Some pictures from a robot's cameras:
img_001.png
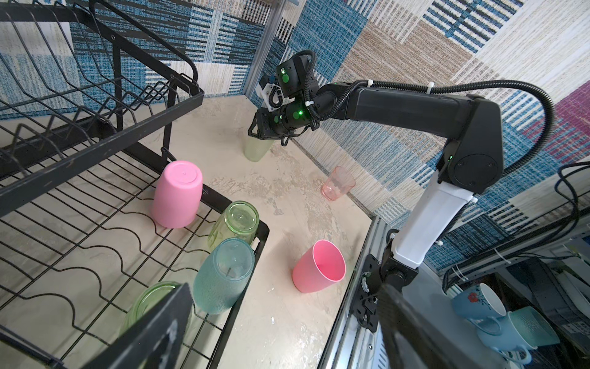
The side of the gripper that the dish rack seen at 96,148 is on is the left.
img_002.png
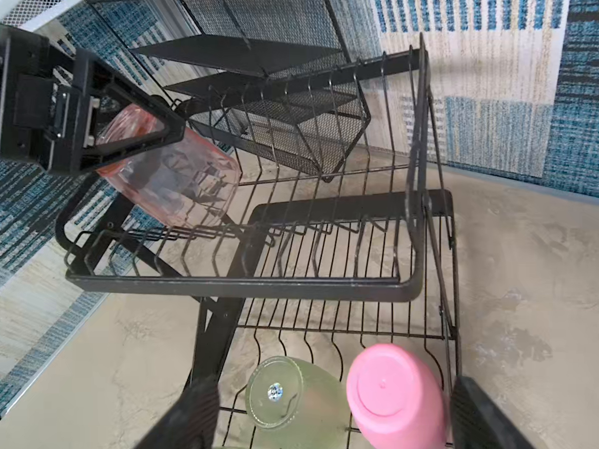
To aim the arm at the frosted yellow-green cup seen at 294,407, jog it 2.9 centimetres left and 17.2 centimetres down.
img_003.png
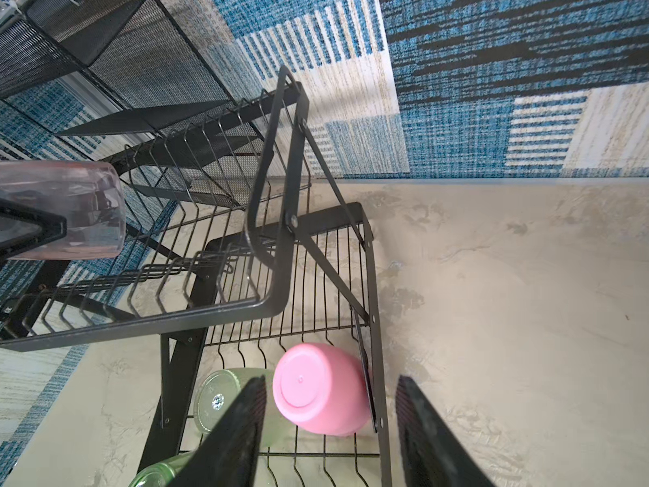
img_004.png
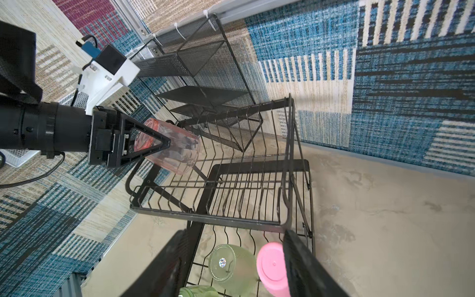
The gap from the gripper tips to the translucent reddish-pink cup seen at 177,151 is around 23.8 centimetres.
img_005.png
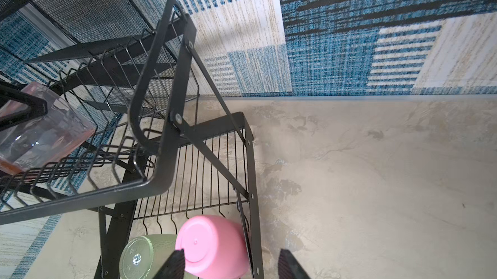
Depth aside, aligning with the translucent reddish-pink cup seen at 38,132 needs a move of 22.7 centimetres left and 1.0 centimetres up.
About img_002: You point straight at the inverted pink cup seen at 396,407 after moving 4.6 centimetres right and 14.4 centimetres down.
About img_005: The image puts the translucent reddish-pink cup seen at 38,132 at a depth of 22.4 centimetres.
